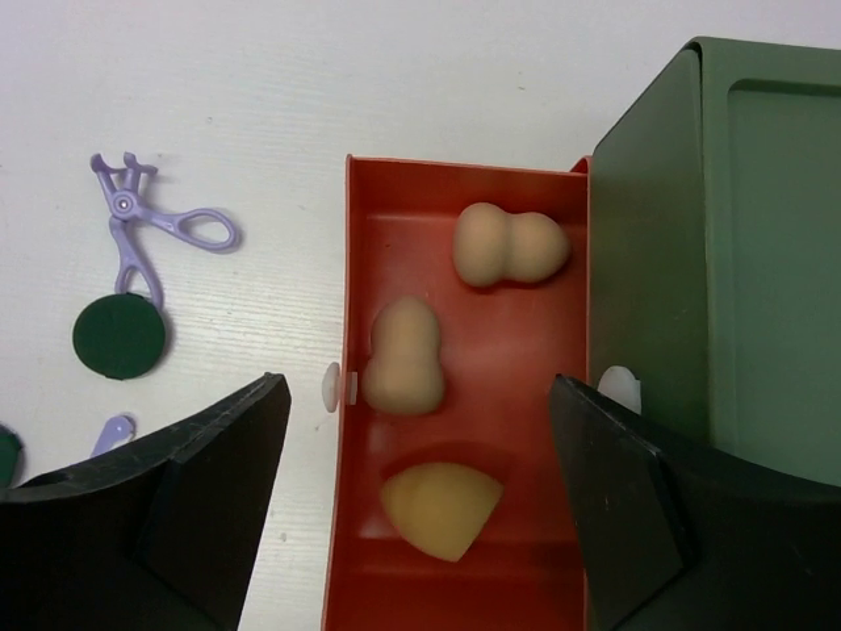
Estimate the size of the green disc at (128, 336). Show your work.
Real size ≈ 5.3 cm
Opposite edges: (72, 336), (164, 336)
Size in pixels = 164 − 72 = 92 px
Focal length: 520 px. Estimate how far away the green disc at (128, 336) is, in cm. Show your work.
Distance = focal length × real size ÷ size in pixels = 520 × 5.3 ÷ 92 = 30.0 cm
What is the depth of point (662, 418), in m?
0.135
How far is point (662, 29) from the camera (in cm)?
36.6
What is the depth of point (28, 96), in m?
0.329
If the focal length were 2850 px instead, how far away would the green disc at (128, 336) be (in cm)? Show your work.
Distance = focal length × real size ÷ size in pixels = 2850 × 5.3 ÷ 92 = 164.2 cm
